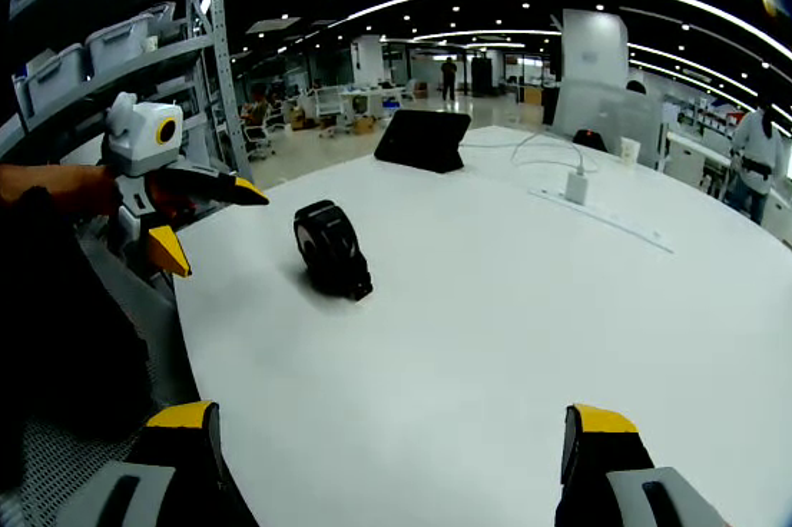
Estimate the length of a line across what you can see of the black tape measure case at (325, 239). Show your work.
Real size ≈ 10.0 cm
Opposite edges: (312, 205), (348, 295)
Size in the image = √((348 − 312)² + (295 − 205)²) = 97 px
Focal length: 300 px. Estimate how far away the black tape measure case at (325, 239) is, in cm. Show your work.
Depth = focal length × real size / size in the image = 300 × 10.0 / 97 = 30.9 cm
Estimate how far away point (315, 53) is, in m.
4.779
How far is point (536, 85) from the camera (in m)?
4.034
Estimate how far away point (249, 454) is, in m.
0.172
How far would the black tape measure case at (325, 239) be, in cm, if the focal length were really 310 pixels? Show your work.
Depth = focal length × real size / size in the image = 310 × 10.0 / 97 = 32.0 cm
